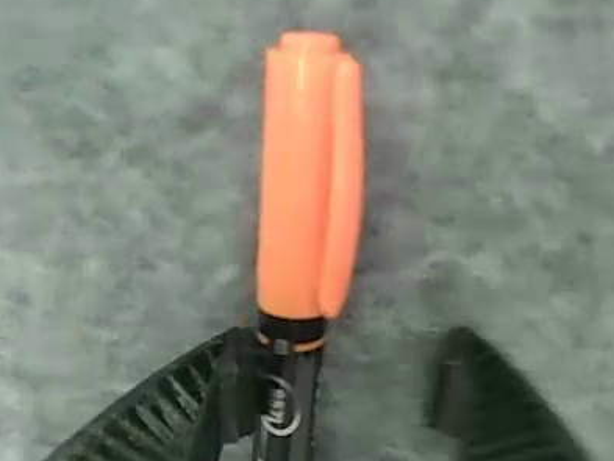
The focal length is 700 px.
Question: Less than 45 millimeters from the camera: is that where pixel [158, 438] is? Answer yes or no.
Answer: No.

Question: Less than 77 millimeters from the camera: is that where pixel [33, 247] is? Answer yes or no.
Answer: No.

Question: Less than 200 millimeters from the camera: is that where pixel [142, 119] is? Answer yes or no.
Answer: Yes.

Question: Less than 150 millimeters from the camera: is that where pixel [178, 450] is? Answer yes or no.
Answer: Yes.

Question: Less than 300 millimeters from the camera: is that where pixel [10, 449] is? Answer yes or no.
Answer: Yes.

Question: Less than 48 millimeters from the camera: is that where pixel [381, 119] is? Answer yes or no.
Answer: No.

